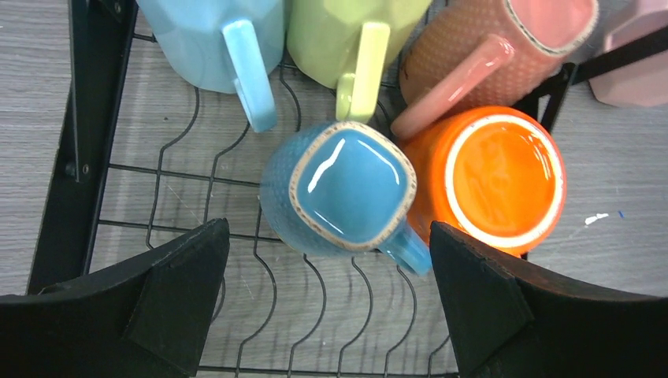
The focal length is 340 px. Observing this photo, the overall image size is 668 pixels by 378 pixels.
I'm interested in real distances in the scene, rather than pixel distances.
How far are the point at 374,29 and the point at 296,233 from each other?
0.109 m

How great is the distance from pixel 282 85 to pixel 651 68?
28.7cm

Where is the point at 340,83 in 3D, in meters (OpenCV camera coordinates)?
(0.005, -0.072, 0.227)

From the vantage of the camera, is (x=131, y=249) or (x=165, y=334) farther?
(x=131, y=249)

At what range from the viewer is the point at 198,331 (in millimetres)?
117

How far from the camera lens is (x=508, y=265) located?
95 mm

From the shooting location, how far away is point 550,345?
0.221ft

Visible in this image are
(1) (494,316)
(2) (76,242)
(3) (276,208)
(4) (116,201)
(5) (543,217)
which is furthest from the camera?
(4) (116,201)

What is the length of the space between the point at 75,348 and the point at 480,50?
196 mm

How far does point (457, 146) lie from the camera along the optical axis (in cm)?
17.2

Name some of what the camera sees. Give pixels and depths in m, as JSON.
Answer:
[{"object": "orange cup", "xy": [497, 177], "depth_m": 0.179}, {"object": "blue cup", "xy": [346, 189], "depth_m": 0.140}]

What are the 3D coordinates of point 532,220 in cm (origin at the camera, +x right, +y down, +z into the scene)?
(10.5, 1.5, 17.8)

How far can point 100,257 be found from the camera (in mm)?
239

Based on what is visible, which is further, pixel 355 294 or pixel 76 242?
pixel 355 294

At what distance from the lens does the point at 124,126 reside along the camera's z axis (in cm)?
24.6

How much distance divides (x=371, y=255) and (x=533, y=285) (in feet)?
0.616

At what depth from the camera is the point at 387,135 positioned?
10.99 inches

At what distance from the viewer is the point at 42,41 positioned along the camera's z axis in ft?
0.785
